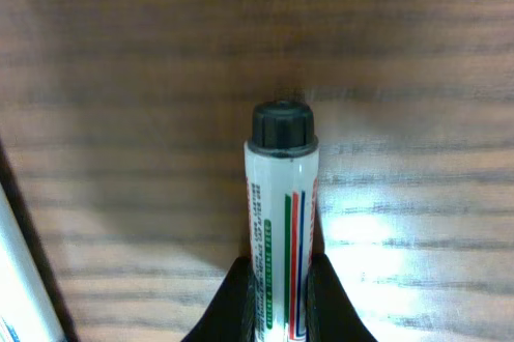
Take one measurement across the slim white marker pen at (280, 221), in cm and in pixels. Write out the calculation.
Real size ≈ 1.4 cm
Endpoints: (250, 221), (313, 221)
Size in pixels = 313 − 250 = 63 px
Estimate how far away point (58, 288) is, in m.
0.101
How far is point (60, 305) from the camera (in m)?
0.103
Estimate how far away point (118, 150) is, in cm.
8.3
